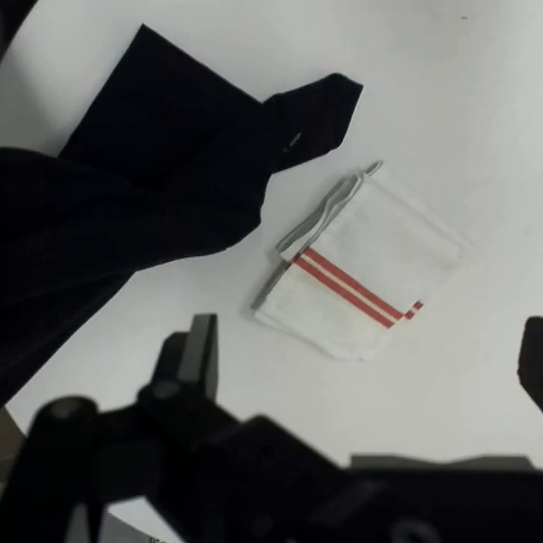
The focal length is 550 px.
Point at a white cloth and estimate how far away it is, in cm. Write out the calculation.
Pixel: (371, 253)
Edges: (296, 335), (416, 202)
Apparent span = √((416 - 296)² + (335 - 202)²) = 179 px
True span ≈ 18.5 cm
Depth = focal length × true span / apparent span = 550 × 18.5 / 179 = 56.8 cm
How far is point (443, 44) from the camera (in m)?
0.467
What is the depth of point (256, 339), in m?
0.605
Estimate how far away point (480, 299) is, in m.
0.589
